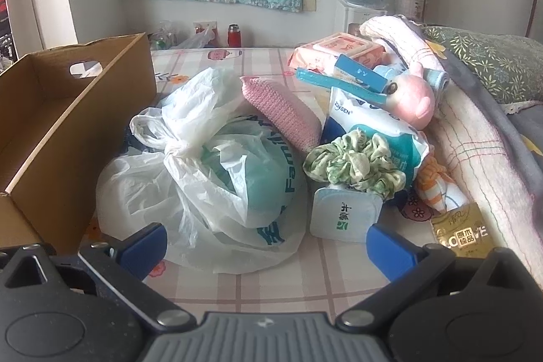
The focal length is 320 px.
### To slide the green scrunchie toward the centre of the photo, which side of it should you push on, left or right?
right

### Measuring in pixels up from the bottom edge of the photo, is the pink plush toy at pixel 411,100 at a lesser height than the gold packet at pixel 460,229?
no

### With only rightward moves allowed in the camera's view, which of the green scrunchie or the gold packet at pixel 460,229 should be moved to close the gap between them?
the green scrunchie

